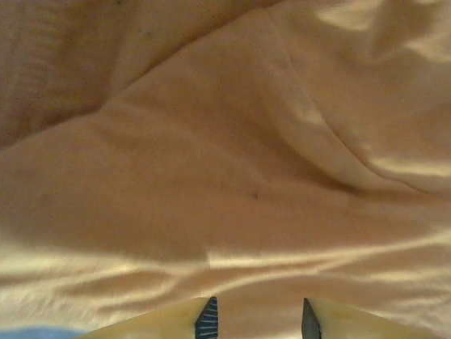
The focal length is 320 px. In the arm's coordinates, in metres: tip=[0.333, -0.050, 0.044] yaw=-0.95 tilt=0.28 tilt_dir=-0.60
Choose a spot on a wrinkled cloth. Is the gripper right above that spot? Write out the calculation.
Wrinkled cloth: at (261, 155)
Where the gripper would land: (248, 265)
Error right in the picture ≈ 0.007 m
Error up in the picture ≈ 0.036 m
Picture right, in the arm's axes = (cos(yaw), sin(yaw)) = (cos(-0.95), sin(-0.95)) = (0.582, -0.813)
Picture up, in the arm's axes = (-sin(yaw), cos(yaw)) = (0.813, 0.582)
Move = error right × picture right + error up × picture up = 0.007 × (0.582, -0.813) + 0.036 × (0.813, 0.582) = (0.033, 0.015) m
Goal = tip + move = (0.333, -0.050) + (0.033, 0.015) = (0.366, -0.035) m
Length of the move = √(0.033² + 0.015²) = 0.036 m
Lined up (within 0.02 m)? 0.036 ≥ 0.02, so no
